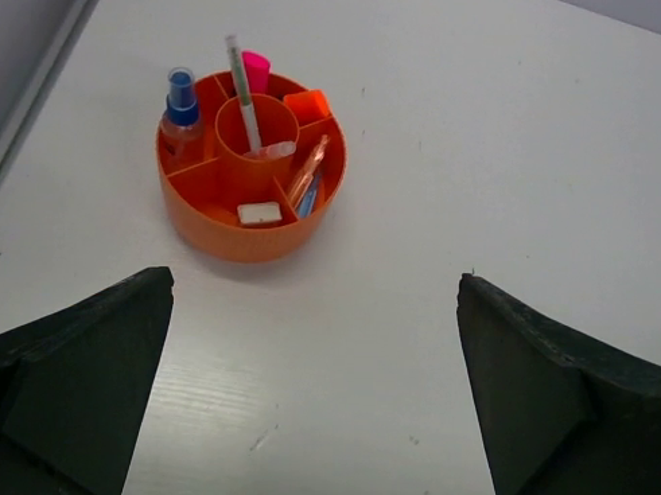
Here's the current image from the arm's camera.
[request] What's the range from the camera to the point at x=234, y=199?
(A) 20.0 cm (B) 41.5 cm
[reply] B
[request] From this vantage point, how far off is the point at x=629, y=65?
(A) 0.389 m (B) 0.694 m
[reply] B
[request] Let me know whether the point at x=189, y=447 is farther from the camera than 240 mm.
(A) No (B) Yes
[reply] B
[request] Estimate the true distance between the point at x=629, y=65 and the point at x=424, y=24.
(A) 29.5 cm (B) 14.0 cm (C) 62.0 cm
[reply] A
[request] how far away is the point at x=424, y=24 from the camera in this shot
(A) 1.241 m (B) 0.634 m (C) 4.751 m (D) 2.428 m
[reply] B
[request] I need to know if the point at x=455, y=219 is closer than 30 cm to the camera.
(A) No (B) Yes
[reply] A
